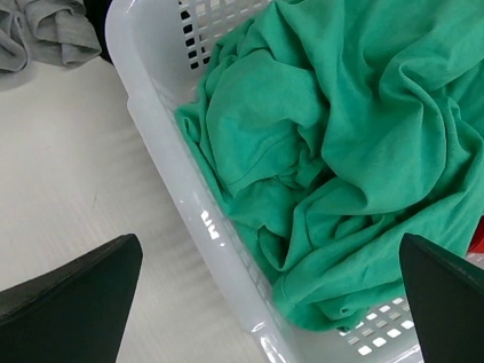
Would cropping away the right half of this picture keep the part of the green cloth near <358, 113> in view? -> no
Which direction, left or right, would a camera pan that heads toward the white basket near <168, 17>? -> left
